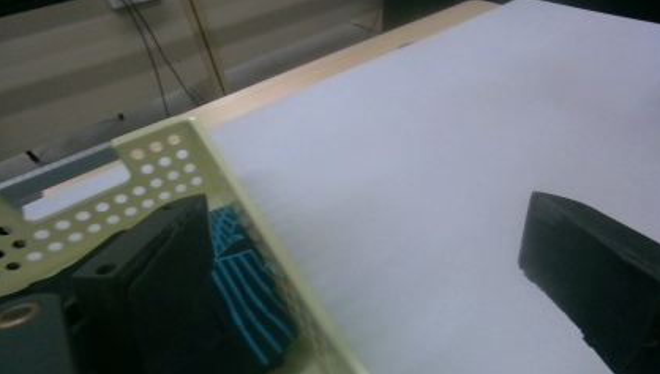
How far away does the surface at (x=48, y=231) sit from the point where this was shot?
267 millimetres
Distance between the surface at (x=589, y=90) and the surface at (x=420, y=193) please
261 millimetres
Out of the surface at (x=558, y=153) and the surface at (x=405, y=278), which one is the farther away?
The surface at (x=558, y=153)
how far away is the surface at (x=420, y=193) from the camera in this shot
307 millimetres
Next, the distance between the surface at (x=422, y=251) and the surface at (x=405, y=278).
27 millimetres
